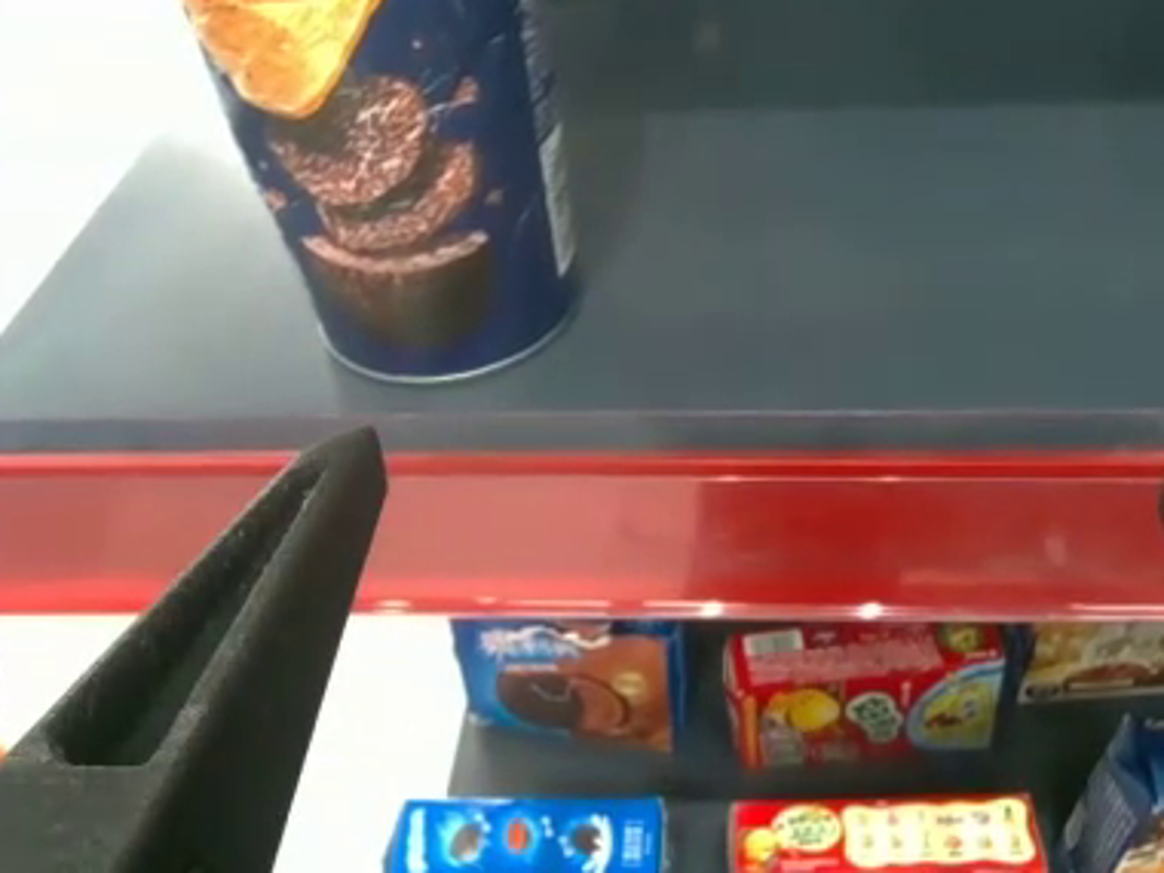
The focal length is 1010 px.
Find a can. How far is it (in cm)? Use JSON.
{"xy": [375, 59], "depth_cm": 17.2}
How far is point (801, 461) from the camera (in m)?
0.208
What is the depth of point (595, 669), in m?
0.572
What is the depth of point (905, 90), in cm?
29.9
